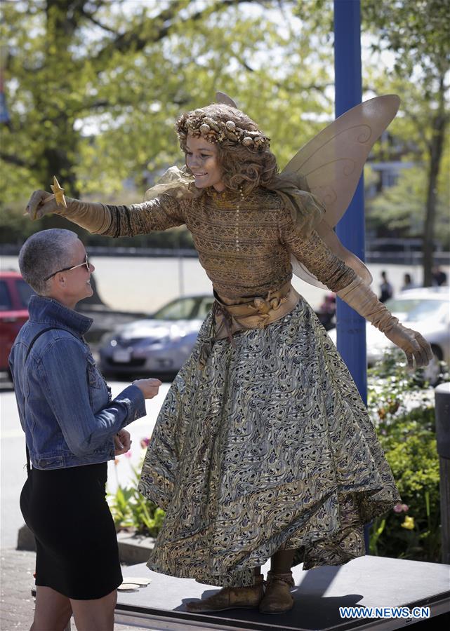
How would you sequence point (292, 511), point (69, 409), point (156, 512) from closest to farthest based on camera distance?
point (69, 409), point (292, 511), point (156, 512)

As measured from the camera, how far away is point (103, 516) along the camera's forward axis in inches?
133

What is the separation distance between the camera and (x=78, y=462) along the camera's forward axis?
10.8 feet

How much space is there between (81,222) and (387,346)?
415 centimetres

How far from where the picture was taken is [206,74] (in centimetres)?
2052

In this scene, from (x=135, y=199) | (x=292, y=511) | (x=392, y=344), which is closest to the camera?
(x=292, y=511)

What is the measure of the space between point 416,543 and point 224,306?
7.19 ft

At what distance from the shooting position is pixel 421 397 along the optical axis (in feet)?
24.7

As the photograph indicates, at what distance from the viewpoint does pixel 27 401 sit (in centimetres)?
328

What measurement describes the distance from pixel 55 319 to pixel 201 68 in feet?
58.9

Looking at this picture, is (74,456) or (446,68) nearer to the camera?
(74,456)

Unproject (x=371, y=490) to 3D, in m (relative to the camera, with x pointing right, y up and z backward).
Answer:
(0.59, -0.71, -4.13)

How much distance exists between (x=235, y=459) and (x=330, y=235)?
110cm

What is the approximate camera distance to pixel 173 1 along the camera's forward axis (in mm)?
20656

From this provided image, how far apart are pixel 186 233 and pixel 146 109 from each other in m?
30.1

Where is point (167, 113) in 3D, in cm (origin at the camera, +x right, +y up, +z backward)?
(-117, 410, -2061)

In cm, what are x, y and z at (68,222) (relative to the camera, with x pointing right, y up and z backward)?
(-306, 182, -1991)

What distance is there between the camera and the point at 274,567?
13.5 ft

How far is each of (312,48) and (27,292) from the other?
871 cm

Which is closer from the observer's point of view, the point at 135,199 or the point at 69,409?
the point at 69,409

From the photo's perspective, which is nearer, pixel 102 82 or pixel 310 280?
pixel 310 280

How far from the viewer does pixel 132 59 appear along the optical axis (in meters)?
20.2

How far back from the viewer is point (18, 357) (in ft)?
11.1
